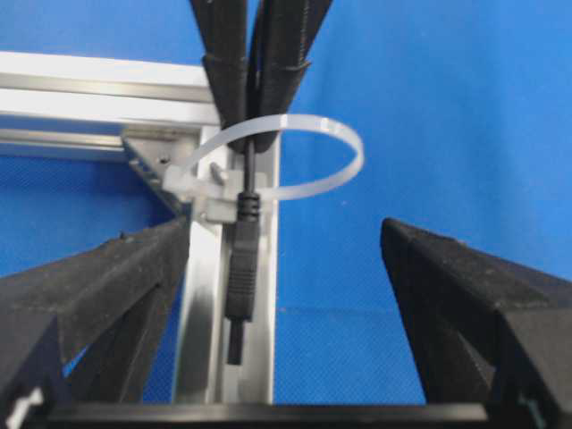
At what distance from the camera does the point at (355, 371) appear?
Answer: 19.7 cm
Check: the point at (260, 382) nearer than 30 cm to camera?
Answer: Yes
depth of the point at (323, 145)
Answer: 24.1 cm
